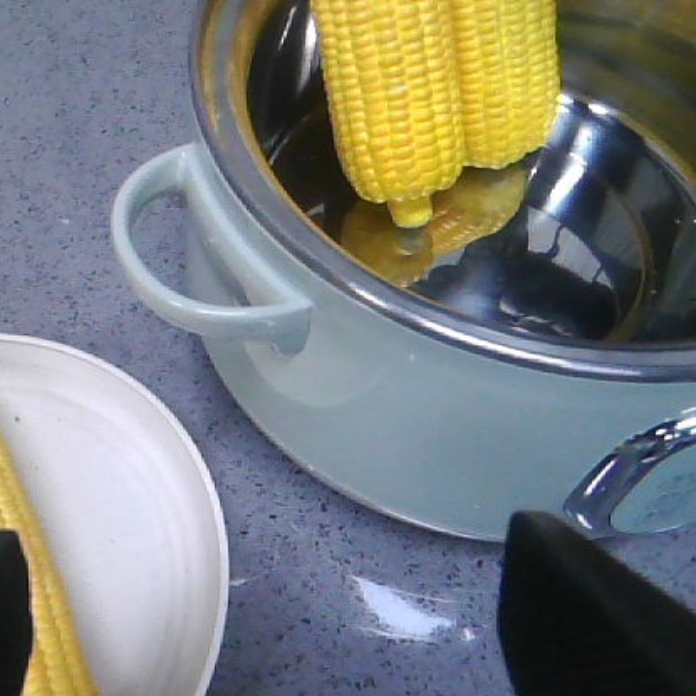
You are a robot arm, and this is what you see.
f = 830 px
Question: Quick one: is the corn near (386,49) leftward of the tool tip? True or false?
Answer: False.

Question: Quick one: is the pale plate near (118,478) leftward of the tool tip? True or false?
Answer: True.

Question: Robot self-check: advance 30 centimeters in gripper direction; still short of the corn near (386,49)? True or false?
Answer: False.

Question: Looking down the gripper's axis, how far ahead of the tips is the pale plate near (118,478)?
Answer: 18.4 centimeters.

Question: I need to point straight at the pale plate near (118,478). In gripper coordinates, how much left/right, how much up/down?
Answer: Left 5.4 centimeters, then down 8.7 centimeters.

